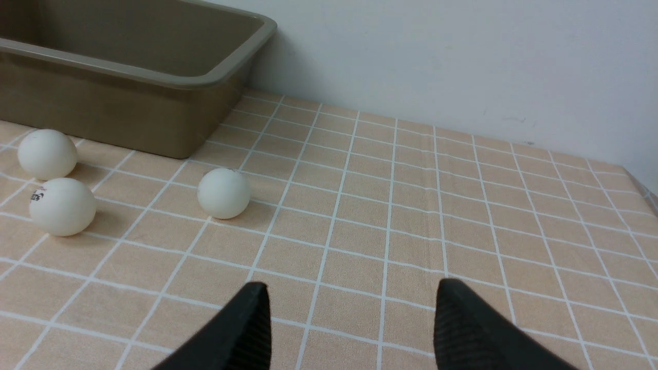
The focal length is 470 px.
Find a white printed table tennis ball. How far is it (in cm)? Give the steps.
Pixel: (62, 201)
Opposite edges: (62, 178), (62, 236)
Span in pixels = 236 - 178 = 58 px
True span: about 3.9 cm
Distance from the camera = focal length * true span / span in pixels = 470 * 3.9 / 58 = 31.6 cm
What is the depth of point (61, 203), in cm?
30.6
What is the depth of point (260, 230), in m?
0.368
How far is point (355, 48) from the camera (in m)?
0.547
